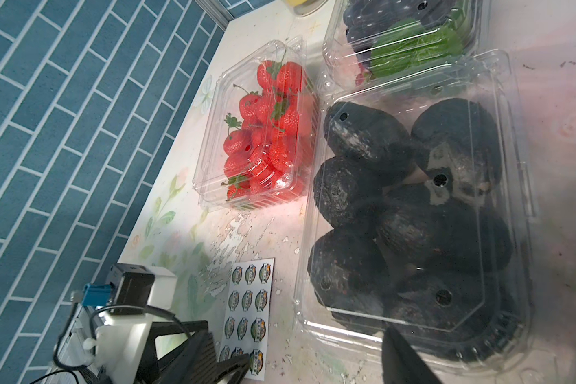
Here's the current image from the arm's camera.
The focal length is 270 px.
how far do the fingers have to go forward to get to the sticker sheet seen at (246, 319)
A) 0.26 m
B) 0.16 m

B)

Would the gripper have to move left or right to meet the sticker sheet seen at (246, 319)?
A) left
B) right

A)

Is the gap between the fingertips and the strawberry box seen at (255, 163) smaller than 0.5 m?
A) No
B) Yes

B)

